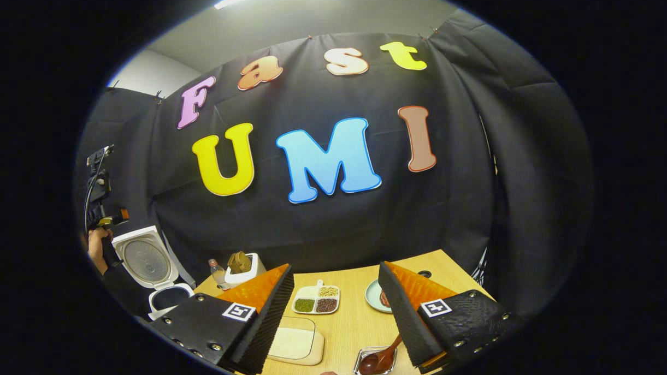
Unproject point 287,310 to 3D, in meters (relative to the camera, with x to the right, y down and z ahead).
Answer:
(-0.157, 0.476, 0.440)

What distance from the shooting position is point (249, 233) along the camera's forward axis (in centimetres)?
66.8

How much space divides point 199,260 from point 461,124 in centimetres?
154.2

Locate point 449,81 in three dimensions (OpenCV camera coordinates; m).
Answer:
(0.569, -0.600, 0.561)

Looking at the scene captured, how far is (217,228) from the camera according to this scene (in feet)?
2.17

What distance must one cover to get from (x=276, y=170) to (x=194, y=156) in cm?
44.1

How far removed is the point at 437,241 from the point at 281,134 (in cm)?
86.0

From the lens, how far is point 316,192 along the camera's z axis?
0.65 m

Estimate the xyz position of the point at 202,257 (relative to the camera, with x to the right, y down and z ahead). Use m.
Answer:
(-0.706, 0.425, 0.674)

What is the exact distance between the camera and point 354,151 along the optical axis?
0.64m

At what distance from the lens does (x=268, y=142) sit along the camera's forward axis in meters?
0.63

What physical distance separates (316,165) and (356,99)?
344mm

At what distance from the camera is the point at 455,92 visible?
0.56 metres

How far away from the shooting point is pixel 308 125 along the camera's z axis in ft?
2.06

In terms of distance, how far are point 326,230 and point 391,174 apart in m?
0.35

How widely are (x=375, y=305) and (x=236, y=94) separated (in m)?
1.07

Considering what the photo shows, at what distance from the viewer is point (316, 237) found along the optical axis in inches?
26.36

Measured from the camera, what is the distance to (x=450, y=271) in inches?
17.64
